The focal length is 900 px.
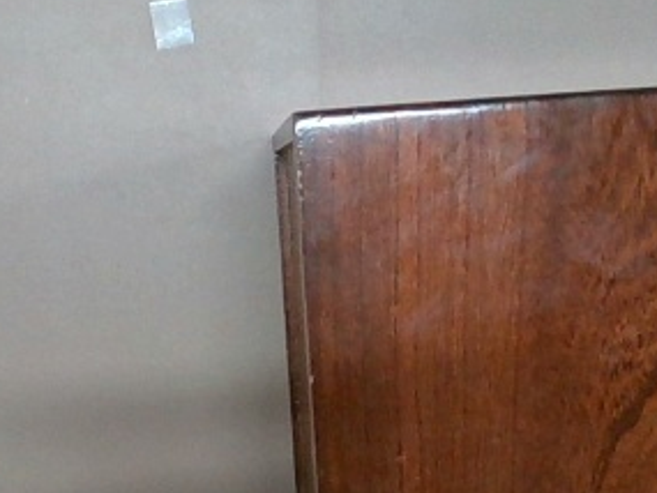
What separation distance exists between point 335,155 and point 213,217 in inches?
8.58

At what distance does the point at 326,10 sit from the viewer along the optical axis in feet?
1.893

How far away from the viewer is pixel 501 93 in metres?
0.595

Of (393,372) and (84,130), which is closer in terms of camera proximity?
(393,372)

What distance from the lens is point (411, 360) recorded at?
15.18 inches

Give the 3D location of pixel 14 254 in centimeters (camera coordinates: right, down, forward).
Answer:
(-20.4, 0.5, 56.4)

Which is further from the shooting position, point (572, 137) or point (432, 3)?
point (432, 3)

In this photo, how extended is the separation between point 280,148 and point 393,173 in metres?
0.140

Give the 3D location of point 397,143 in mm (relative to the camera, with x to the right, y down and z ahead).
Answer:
(27, -42, 378)

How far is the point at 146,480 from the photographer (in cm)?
58.5

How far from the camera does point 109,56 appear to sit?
56.3 cm

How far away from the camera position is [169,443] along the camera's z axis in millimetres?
585

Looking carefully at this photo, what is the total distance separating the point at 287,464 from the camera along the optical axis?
59.5cm

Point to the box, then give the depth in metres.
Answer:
[605, 434], 0.399 metres

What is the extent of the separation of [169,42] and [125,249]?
13.5 cm

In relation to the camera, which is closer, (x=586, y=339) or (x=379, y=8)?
(x=586, y=339)

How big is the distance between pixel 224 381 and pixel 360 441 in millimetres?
217

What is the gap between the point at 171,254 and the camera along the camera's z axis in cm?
57.6
